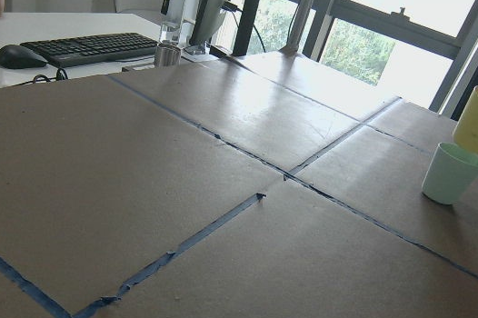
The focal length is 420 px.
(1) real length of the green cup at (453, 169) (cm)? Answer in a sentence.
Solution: I make the green cup at (453, 169) about 9.9 centimeters.
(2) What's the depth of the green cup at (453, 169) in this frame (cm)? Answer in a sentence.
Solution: It's roughly 66.0 centimeters from the lens.
